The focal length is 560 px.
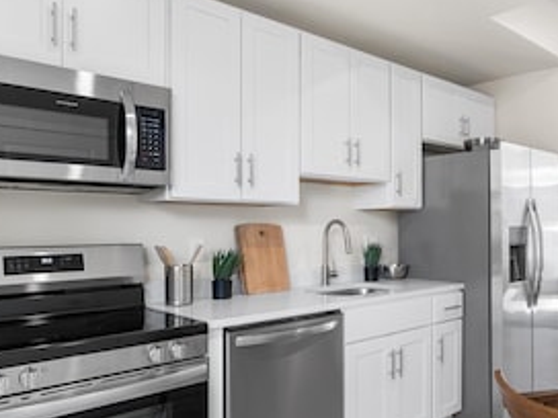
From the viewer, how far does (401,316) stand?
2985 mm

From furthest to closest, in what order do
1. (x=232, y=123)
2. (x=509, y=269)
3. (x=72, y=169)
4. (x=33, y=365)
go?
(x=509, y=269) > (x=232, y=123) > (x=72, y=169) > (x=33, y=365)

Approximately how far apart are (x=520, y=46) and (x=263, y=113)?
71.7 inches

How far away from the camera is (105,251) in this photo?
2.64 meters

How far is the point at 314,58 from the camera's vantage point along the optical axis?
9.97 feet

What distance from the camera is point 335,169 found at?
3114 millimetres

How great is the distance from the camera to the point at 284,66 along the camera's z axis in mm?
2911

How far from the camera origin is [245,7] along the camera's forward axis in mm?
3092

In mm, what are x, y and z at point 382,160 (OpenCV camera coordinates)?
(643, -289, 3317)

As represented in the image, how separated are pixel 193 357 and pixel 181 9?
1.49 metres

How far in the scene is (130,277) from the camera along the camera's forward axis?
8.78 feet

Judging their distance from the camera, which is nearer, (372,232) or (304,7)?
(304,7)

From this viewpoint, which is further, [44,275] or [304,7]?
[304,7]

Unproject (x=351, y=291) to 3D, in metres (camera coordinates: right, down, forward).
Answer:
(0.45, 0.49, 3.25)

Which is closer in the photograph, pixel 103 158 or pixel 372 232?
pixel 103 158

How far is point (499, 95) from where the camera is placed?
412 cm

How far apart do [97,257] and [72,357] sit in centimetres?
75

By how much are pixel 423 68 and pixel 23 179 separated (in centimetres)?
282

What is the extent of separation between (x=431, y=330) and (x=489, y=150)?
114 centimetres

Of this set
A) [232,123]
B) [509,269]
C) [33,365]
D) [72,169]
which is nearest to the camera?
[33,365]

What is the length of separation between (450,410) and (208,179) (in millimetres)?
2024

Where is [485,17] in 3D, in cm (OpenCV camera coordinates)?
(116, -108, 298)

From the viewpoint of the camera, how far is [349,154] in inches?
125
